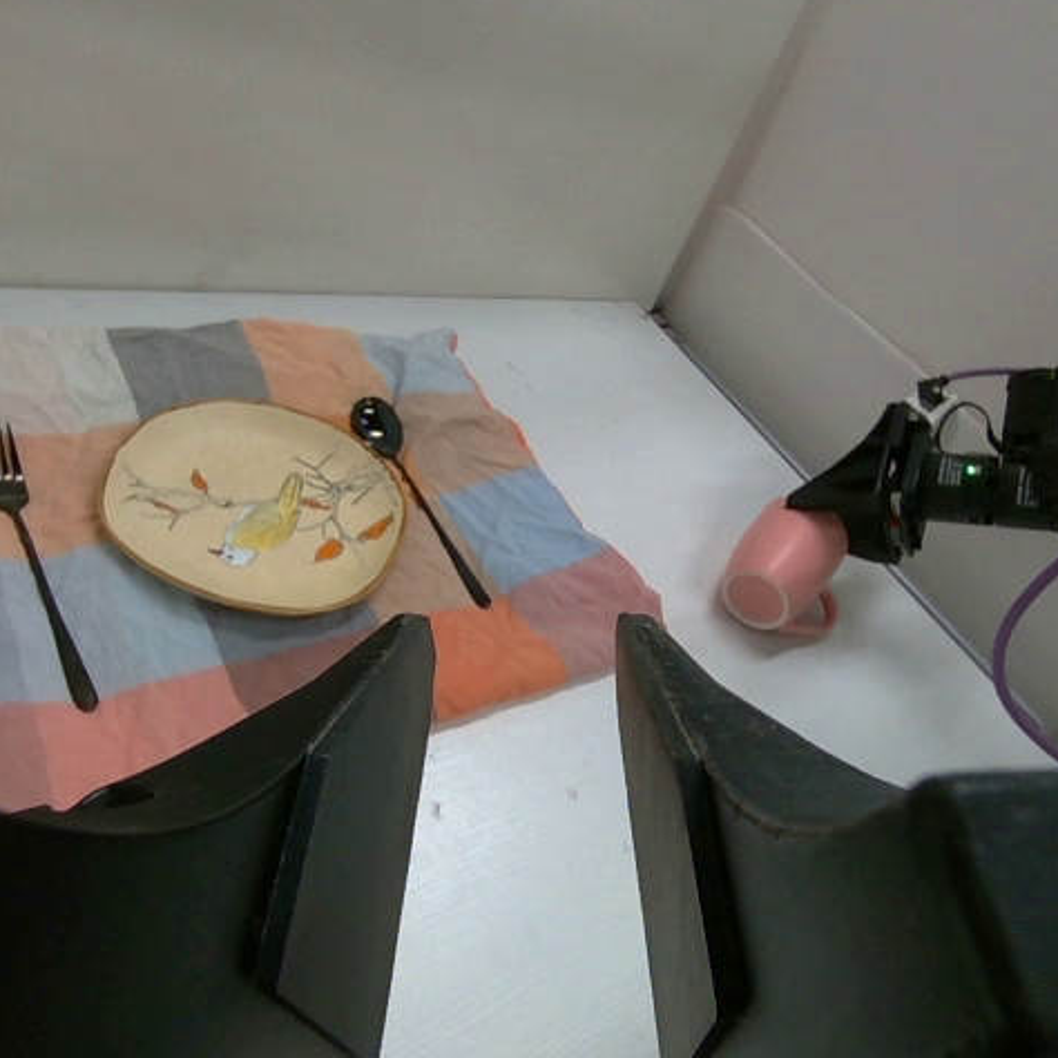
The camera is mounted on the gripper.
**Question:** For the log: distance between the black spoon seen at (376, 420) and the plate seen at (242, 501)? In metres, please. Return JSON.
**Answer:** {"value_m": 0.136}

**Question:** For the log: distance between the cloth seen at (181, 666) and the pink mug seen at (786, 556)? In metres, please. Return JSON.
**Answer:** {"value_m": 0.445}

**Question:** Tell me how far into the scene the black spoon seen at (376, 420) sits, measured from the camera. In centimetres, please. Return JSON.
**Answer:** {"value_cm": 68.6}

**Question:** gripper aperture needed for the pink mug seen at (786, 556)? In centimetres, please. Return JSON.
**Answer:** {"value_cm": 8.2}

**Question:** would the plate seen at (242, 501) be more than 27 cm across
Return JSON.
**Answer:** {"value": false}

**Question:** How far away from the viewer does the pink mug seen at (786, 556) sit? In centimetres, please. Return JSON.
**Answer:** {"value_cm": 68.9}

